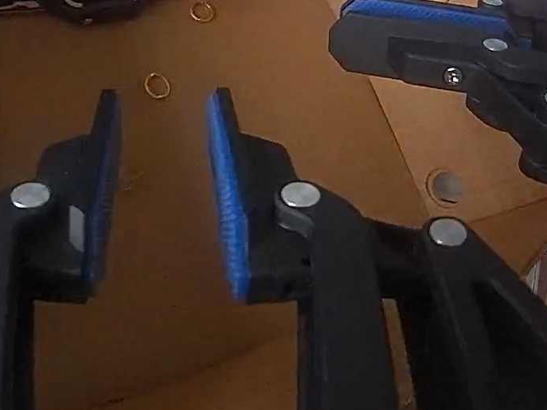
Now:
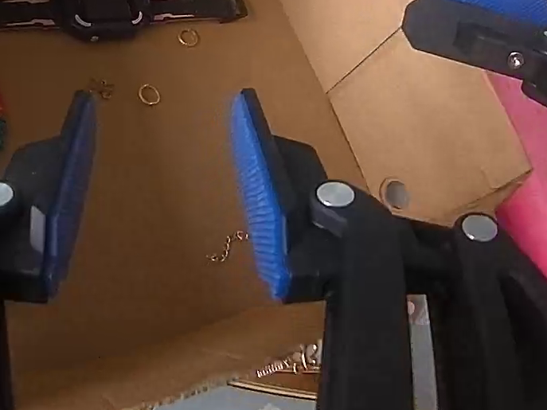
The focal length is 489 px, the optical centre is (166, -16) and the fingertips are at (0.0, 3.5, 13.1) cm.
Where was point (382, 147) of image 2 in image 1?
[429, 136]
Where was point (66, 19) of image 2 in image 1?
[53, 0]
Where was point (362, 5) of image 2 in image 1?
out of view
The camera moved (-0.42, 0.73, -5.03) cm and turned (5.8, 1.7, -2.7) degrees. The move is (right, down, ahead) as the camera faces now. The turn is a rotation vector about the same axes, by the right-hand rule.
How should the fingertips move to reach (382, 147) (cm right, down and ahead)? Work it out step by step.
In image 1: (429, 136)
Lens distortion: noticeable, but triangulation still works here
Without the rotation = (429, 136) rotated by (-5.8, -1.7, 2.7) degrees = (412, 202)
Shift in y = 202 - 147 = 55 px
Pixels from centre = 202 - (-16) = 218 px
Depth = (focal length * move down - pixels from centre * move ahead) / shift = (489 * 0.73 - 218 * (-5.03)) / 55 = (356.97 - (-1096.54)) / 55 = 1453.51 / 55 = 26.4 cm
Right of the camera: about 13.2 cm
Down from the camera: about 9.9 cm
Offset = (right, down, depth) - fingertips = (13.2, 9.9, 26.4) - (0.0, 3.5, 13.1) = (13.2, 6.4, 13.3) cm
Between the fingers? no
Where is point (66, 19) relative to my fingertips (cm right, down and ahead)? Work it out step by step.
In image 1: (53, 0)
Lens distortion: small
Without the rotation = (53, 0) rotated by (-5.8, -1.7, 2.7) degrees = (35, 44)
Shift in x = 35 - 66 = -31 px
Pixels from centre = 35 - 166 = -131 px
Depth = (focal length * move right - pixels from centre * move ahead) / shift = (489 * (-0.42) - (-131) * (-5.03)) / (-31) = (-205.38 - 658.93) / (-31) = -864.31 / (-31) = 27.9 cm
Right of the camera = (x - centre x) * depth / focal length = (66 - 166) * 27.9 / 489 = -5.7 cm
Down from the camera = (y - centre y) * depth / focal length = (19 - (-16)) * 27.9 / 489 = 2.0 cm
Offset = (right, down, depth) - fingertips = (-5.7, 2.0, 27.9) - (0.0, 3.5, 13.1) = (-5.7, -1.5, 14.8) cm
Between the fingers? no
